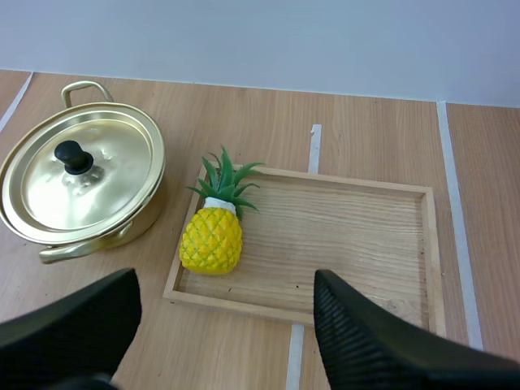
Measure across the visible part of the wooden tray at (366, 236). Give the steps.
Actual span ≈ 15.8 cm
Edges: (302, 324), (320, 176)
Apparent span = √((320 − 302)² + (324 − 176)²) = 149 px
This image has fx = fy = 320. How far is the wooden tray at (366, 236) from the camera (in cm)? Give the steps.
Depth = focal length × actual span ÷ apparent span = 320 × 15.8 ÷ 149 = 33.9 cm
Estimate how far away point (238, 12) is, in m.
0.359
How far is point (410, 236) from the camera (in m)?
0.333
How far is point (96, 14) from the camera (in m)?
0.388
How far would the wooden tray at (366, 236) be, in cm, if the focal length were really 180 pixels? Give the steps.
Depth = focal length × actual span ÷ apparent span = 180 × 15.8 ÷ 149 = 19.1 cm
